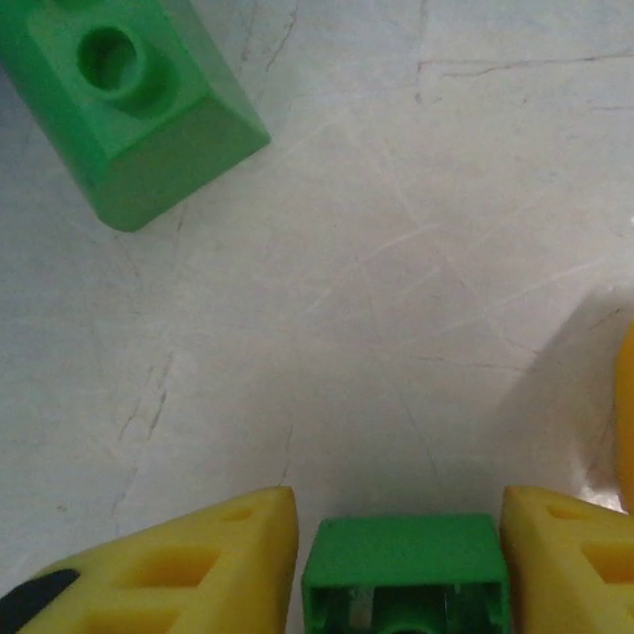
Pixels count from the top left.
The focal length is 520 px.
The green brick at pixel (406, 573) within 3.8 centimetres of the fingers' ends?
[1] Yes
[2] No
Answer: 1
